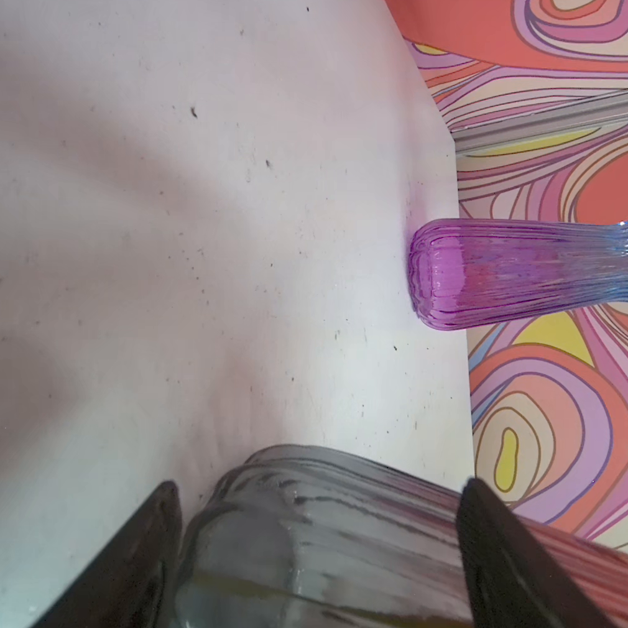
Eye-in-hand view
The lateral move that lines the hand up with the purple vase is 158 mm to the right.
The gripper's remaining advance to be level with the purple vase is 279 mm.
